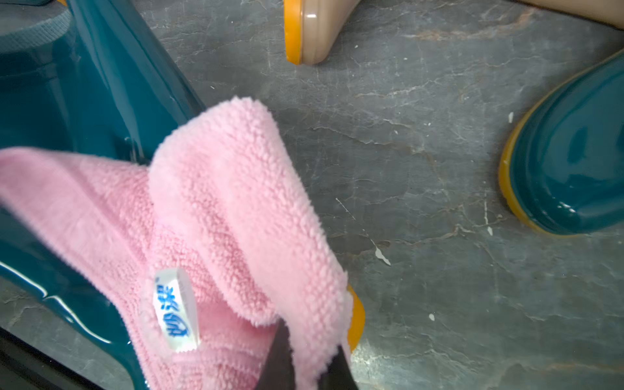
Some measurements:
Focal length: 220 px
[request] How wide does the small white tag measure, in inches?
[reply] 0.6
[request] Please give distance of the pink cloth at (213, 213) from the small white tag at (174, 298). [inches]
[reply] 1.3
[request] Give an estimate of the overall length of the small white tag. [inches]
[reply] 1.2
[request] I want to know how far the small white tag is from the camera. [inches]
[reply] 3.1
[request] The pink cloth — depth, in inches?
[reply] 3.0
